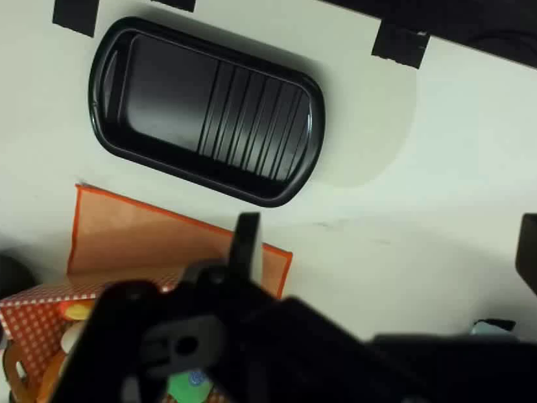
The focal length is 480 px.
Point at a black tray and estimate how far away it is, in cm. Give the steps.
Pixel: (206, 113)
Opposite edges: (91, 74), (319, 152)
Size in the image = √((319 − 91)² + (152 − 74)²) = 241 px
Actual size ≈ 25.6 cm
Depth = focal length × actual size ÷ size in the image = 480 × 25.6 ÷ 241 = 51.0 cm
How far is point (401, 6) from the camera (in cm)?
120.1
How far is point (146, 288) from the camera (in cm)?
11.0
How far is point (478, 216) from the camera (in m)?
0.52
